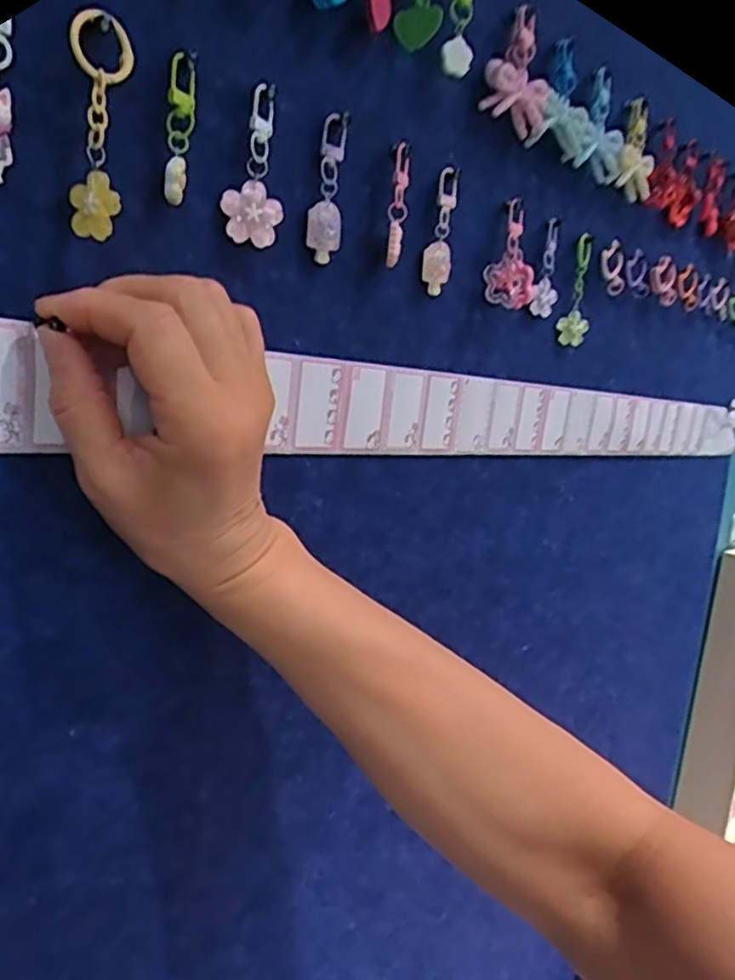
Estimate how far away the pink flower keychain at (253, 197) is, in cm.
31.0
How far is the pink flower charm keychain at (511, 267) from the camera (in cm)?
43.2
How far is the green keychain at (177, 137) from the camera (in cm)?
28.1
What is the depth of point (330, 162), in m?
0.333
